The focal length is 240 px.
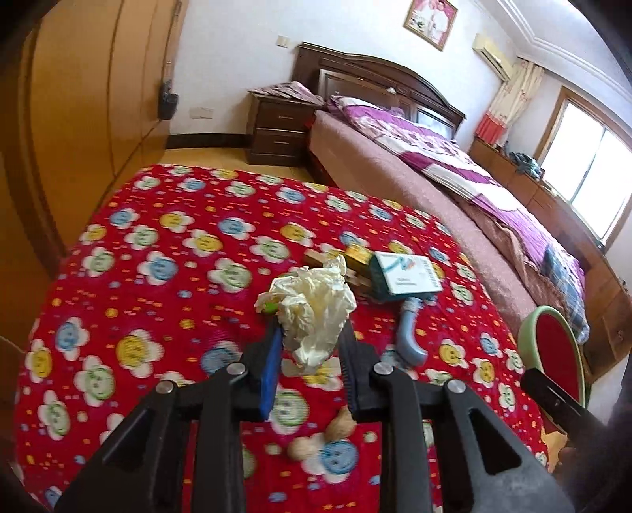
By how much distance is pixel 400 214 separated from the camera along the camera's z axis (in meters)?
0.40

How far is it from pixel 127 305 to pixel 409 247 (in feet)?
1.15

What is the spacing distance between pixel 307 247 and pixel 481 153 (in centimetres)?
348.0

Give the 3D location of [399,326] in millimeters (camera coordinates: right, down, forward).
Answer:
(80, 62, 211)

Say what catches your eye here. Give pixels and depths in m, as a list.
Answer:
- tissue [312,312]: 0.112 m
- cloth [158,245]: 0.217 m

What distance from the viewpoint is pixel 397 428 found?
0.05m

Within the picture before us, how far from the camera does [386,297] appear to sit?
22.2cm

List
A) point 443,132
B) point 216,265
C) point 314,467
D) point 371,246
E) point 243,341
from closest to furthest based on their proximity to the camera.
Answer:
point 314,467 → point 243,341 → point 216,265 → point 371,246 → point 443,132

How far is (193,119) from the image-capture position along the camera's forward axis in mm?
1470

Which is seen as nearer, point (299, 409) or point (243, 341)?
point (299, 409)

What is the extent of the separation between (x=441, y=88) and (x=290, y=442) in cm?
297.4

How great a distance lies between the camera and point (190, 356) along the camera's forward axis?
15.4cm

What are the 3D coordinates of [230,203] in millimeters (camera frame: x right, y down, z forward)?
(-107, -75, 298)

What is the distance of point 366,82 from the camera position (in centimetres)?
160.6

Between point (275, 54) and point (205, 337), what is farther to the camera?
point (275, 54)

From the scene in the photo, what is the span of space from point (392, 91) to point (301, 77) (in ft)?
2.77

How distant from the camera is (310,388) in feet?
0.54

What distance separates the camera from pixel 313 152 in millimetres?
1556
